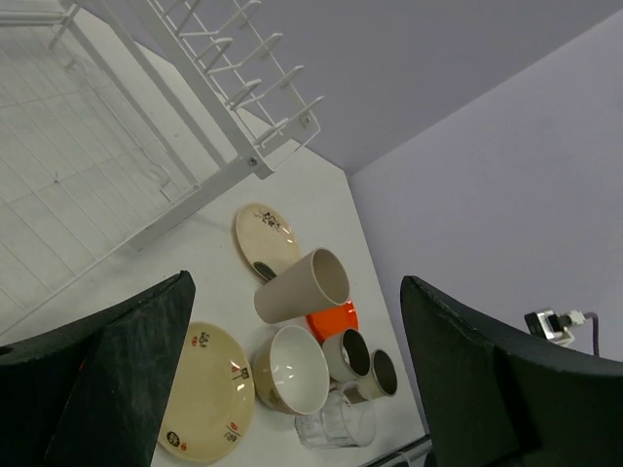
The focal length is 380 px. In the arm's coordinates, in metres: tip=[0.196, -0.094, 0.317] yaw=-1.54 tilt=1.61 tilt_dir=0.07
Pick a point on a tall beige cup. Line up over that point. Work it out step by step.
Tall beige cup: at (312, 286)
Spot straight below the gripper: (2, 428)
Offset right in the picture ≈ 0.235 m
Offset up in the picture ≈ 0.211 m
Picture right, in the arm's axes = (cos(yaw), sin(yaw)) = (cos(-1.54), sin(-1.54)) = (0.031, -1.000)
Picture up, in the arm's axes = (-sin(yaw), cos(yaw)) = (1.000, 0.031)
Move = offset right × picture right + offset up × picture up = 0.235 × (0.031, -1.000) + 0.211 × (1.000, 0.031) = (0.218, -0.228) m
Goal = tip + move = (0.196, -0.094) + (0.218, -0.228) = (0.414, -0.322) m
Distance to move = √(0.218² + (-0.228)²) = 0.315 m
Lined up to begin with (within 0.02 m)? 0.315 ≥ 0.02, so no
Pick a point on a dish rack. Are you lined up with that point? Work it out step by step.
Dish rack: at (98, 179)
Spot straight below the gripper: (2, 428)
Offset right in the picture ≈ -0.035 m (measured in the arm's xy plane; from this camera angle, the point appears right of the landing spot)
Offset up in the picture ≈ 0.272 m
Picture right, in the arm's axes = (cos(yaw), sin(yaw)) = (cos(-1.54), sin(-1.54)) = (0.031, -1.000)
Picture up, in the arm's axes = (-sin(yaw), cos(yaw)) = (1.000, 0.031)
Move = offset right × picture right + offset up × picture up = -0.035 × (0.031, -1.000) + 0.272 × (1.000, 0.031) = (0.271, 0.043) m
Goal = tip + move = (0.196, -0.094) + (0.271, 0.043) = (0.467, -0.051) m
Distance to move = √(0.271² + 0.043²) = 0.274 m
Lined up (within 0.02 m)? 0.274 ≥ 0.02, so no
